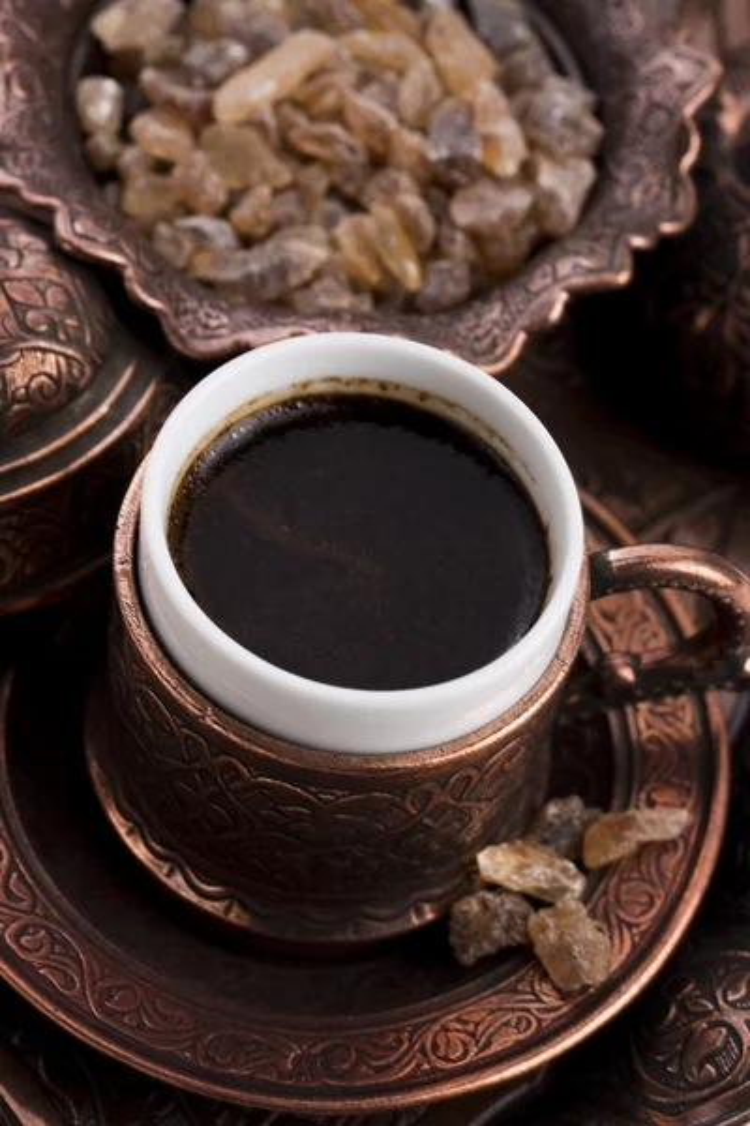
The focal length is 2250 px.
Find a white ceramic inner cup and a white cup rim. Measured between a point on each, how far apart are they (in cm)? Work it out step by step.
White ceramic inner cup: at (289, 689), depth ~ 29.3 cm
White cup rim: at (300, 682), depth ~ 29.2 cm
Offset in the image plane ~ 0.2 cm
Depth offset = 29.3 - 29.2 = 0.1 cm
Distance = sqrt(offset in the image plane**2 + depth offset**2) = sqrt(0.2**2 + 0.1**2) = 0.2 cm
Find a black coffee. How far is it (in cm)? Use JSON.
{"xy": [359, 541], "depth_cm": 31.7}
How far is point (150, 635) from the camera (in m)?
0.309
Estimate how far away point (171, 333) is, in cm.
36.6
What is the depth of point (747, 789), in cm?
37.8
